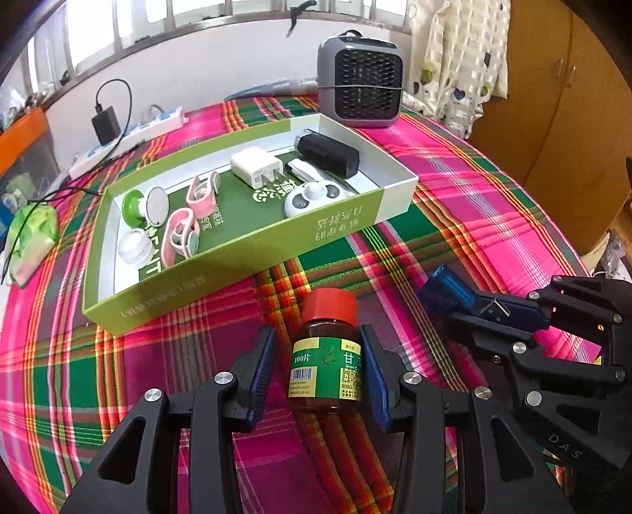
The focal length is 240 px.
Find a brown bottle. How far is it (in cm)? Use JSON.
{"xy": [326, 382], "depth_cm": 8.6}
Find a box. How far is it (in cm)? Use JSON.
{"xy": [253, 238], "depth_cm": 12.3}
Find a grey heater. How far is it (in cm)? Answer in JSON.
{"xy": [360, 72], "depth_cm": 21.7}
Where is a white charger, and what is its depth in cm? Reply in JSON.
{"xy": [253, 165], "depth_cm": 18.7}
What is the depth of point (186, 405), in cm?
6.6
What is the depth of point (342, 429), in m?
0.098
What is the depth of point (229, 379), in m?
0.076
